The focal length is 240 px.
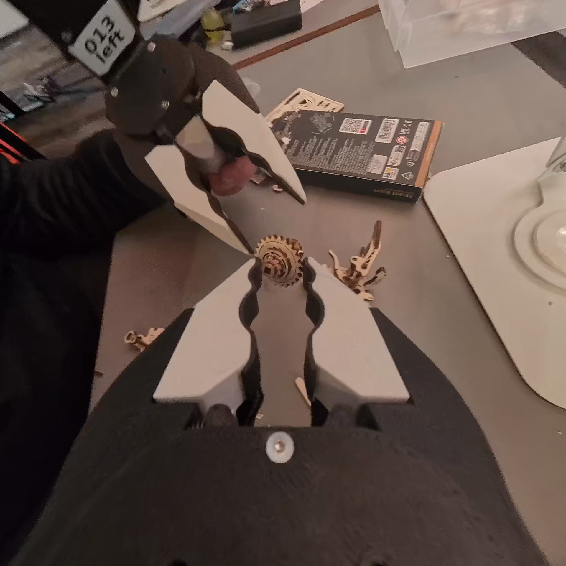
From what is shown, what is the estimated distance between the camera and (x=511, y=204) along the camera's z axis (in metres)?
0.222

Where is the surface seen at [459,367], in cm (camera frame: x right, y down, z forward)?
(13.9, 6.7, 18.7)

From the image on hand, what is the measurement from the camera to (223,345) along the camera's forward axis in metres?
0.077

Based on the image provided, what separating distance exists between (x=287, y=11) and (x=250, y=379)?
0.609m

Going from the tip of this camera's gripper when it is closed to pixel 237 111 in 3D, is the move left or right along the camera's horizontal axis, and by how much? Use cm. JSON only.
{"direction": "left", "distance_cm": 3.1}

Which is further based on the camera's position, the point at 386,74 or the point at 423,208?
the point at 386,74

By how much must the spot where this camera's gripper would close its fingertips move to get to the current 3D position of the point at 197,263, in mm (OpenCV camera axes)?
(-104, -9, 135)

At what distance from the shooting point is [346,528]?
0.040 m

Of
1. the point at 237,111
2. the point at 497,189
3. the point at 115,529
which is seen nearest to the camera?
the point at 115,529

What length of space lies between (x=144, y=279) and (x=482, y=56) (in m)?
0.516

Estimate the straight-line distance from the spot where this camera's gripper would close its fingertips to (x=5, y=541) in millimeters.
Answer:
336

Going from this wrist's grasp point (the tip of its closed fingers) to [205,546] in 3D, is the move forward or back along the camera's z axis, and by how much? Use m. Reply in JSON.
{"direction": "back", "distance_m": 0.115}

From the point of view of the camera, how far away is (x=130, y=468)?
46mm

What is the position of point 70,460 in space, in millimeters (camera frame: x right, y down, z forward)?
(-45, 38, 50)

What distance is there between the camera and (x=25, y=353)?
0.687 feet

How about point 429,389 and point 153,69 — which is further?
point 153,69

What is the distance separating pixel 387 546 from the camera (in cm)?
3.8

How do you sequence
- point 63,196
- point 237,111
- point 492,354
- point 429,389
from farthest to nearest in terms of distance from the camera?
1. point 63,196
2. point 492,354
3. point 237,111
4. point 429,389

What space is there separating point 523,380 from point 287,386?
17.8 cm

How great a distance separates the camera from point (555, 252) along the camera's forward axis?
7.53 inches

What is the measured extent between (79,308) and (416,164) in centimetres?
40.9

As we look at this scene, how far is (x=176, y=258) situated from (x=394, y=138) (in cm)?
28.6

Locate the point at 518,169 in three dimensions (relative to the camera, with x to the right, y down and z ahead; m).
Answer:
(0.232, -0.111, 0.233)

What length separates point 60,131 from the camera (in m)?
2.031

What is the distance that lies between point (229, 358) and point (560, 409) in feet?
0.773

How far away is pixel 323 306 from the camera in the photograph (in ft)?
0.311

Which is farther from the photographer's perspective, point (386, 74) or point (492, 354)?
point (386, 74)
